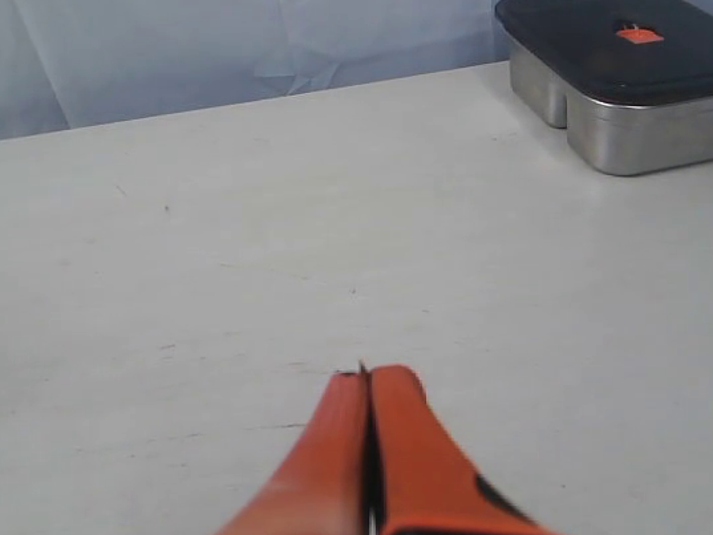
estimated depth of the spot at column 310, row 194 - 20.0 inches
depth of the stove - Can't see any stove
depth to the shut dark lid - 19.7 inches
